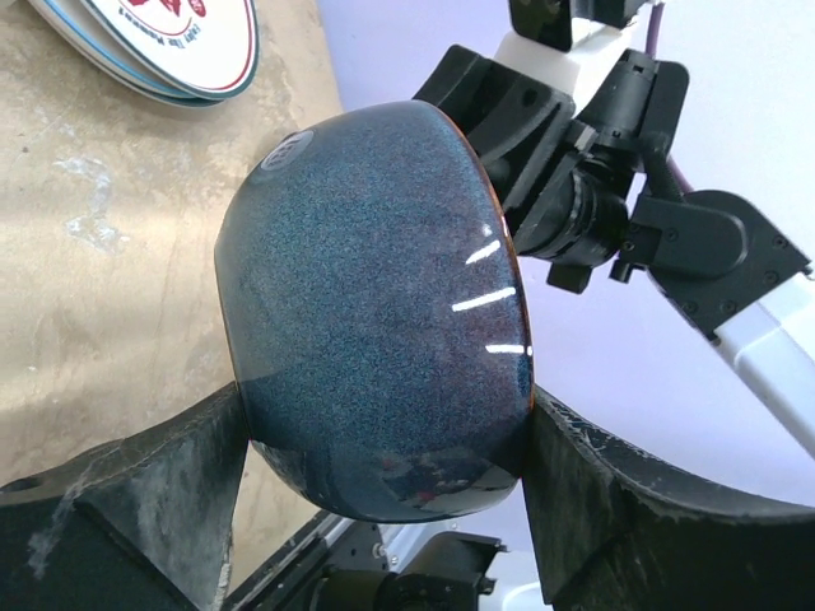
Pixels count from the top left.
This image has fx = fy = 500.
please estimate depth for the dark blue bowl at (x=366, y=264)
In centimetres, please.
About 11 cm.
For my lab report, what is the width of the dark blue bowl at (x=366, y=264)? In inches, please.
Looks like 3 in.
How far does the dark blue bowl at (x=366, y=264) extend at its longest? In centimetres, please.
close to 11 cm
